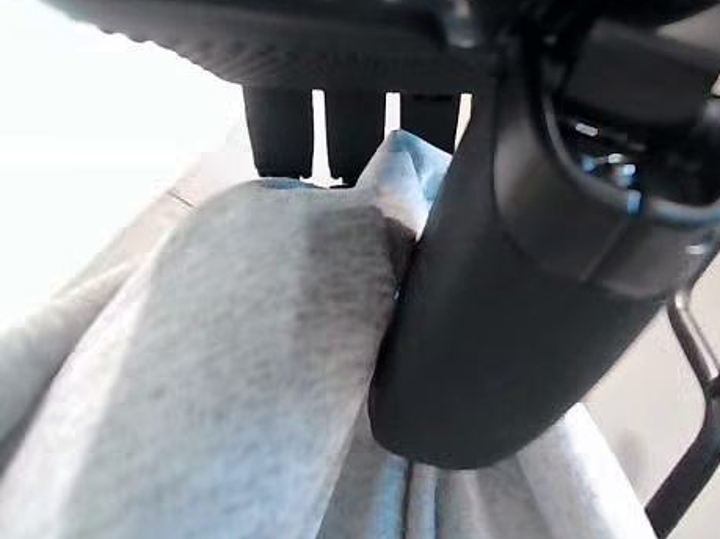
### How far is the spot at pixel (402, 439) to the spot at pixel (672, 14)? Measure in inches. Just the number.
3.0

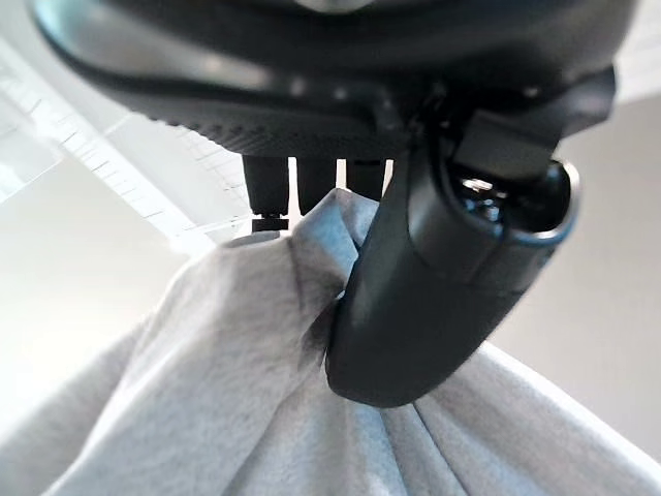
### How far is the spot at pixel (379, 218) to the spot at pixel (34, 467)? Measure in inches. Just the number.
3.8

